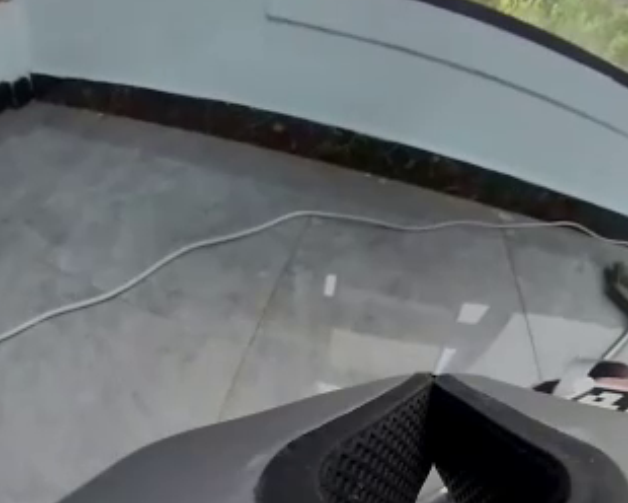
Q: please estimate depth for the point at (x=325, y=120)
Give it in cm. Roughly is fine. Leave out the unit.
A: 65
Q: How far is it from the point at (x=426, y=120) over to the point at (x=207, y=149)? Give it in cm. Roughly is fine. Leave out the unit.
A: 50
Q: Please estimate how far the point at (x=460, y=88) lies from the point at (x=177, y=130). Give it in cm. Roughly is fine. Leave out the unit.
A: 69
Q: What's the camera depth reading for the point at (x=177, y=130)? Give it in cm. Roughly is fine. Leave out the unit.
A: 77
Q: Estimate how far from the lens the point at (x=233, y=59) is. Give it in cm. Roughly is fine. Leave out the unit.
A: 62
